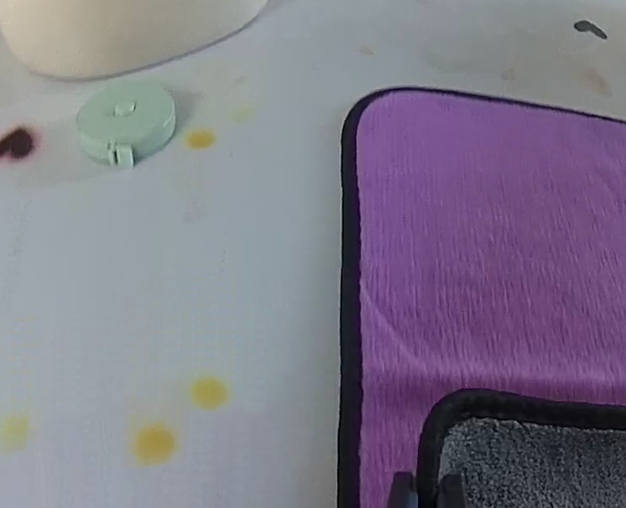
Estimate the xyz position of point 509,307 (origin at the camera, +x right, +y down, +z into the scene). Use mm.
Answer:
(76, 20, 234)

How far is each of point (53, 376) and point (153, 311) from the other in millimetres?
45

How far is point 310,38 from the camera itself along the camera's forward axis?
36.5cm

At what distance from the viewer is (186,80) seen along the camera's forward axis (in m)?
0.327

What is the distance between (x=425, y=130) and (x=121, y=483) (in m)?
0.215

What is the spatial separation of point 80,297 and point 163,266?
3.5 cm

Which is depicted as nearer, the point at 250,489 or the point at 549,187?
the point at 250,489

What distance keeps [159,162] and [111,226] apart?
0.144ft

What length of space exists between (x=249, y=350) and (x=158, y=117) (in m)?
0.131

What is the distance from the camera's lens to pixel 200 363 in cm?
21.5

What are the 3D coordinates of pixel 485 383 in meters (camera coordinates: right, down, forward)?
(0.060, 0.045, 0.211)

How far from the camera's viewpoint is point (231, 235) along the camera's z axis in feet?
0.836

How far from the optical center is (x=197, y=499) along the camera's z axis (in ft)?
0.596

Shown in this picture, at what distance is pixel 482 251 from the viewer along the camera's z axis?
0.252 m

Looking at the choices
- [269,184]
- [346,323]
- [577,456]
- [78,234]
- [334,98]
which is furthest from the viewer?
[334,98]

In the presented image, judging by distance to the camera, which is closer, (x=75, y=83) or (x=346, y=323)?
(x=346, y=323)

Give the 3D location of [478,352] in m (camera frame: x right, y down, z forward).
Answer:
(0.060, 0.035, 0.219)

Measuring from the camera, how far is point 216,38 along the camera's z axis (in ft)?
1.156

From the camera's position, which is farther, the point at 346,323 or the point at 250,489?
the point at 346,323

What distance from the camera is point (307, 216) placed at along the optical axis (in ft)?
0.865

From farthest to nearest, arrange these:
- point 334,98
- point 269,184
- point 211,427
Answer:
point 334,98 → point 269,184 → point 211,427

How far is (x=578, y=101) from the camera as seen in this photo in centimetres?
35.1

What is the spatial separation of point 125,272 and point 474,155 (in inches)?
6.68
